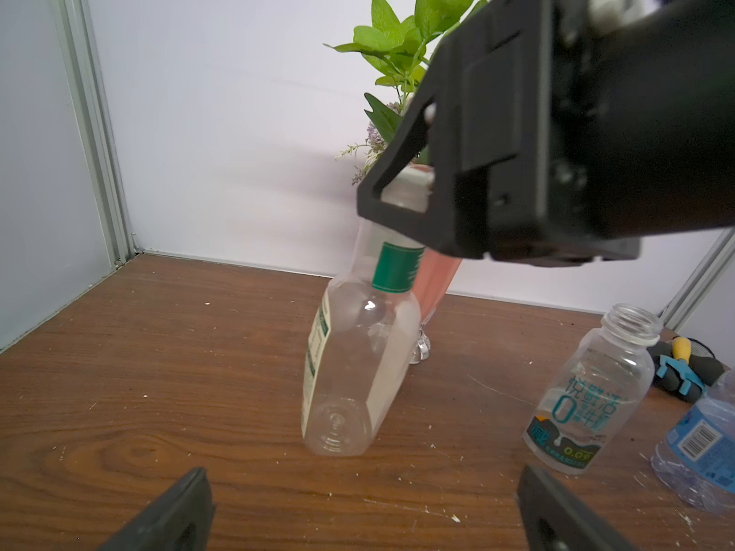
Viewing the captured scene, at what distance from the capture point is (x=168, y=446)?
24.6 centimetres

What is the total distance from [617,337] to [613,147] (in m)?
0.259

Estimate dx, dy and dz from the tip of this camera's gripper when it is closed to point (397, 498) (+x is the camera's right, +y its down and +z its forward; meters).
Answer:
(0.028, 0.119, 0.159)

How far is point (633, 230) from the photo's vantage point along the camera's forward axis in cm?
8.8

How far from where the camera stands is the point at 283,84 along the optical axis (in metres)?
0.505

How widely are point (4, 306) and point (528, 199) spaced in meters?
0.568

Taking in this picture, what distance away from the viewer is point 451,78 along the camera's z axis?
0.102 m

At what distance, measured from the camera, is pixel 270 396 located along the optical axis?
314mm

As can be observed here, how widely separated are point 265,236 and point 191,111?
21.7cm

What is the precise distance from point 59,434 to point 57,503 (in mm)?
60

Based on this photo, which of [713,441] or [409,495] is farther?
[713,441]

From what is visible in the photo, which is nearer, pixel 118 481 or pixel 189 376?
pixel 118 481

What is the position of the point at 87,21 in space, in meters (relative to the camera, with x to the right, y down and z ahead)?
(-0.400, -0.337, 0.457)

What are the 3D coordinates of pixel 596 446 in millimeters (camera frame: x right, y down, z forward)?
(215, 151, 285)

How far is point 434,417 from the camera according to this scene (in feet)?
1.106

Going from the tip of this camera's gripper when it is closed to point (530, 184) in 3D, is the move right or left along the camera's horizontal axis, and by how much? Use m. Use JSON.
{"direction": "right", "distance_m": 0.041}

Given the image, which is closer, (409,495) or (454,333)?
(409,495)

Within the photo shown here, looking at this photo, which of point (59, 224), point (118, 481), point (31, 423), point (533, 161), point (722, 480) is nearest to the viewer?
point (533, 161)

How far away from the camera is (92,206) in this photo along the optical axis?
1.653ft

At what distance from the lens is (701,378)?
47.2 centimetres

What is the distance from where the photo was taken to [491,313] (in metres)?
0.590

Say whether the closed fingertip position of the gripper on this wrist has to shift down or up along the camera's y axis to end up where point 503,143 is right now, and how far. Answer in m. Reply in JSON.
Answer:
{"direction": "up", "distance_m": 0.089}

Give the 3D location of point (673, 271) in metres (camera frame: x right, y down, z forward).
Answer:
(0.636, -0.007, 0.664)

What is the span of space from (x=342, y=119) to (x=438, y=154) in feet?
1.551

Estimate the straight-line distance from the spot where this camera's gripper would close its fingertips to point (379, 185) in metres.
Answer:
0.115

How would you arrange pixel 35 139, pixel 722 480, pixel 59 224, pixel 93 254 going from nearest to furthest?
1. pixel 722 480
2. pixel 35 139
3. pixel 59 224
4. pixel 93 254

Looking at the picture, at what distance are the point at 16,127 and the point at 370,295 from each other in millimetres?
506
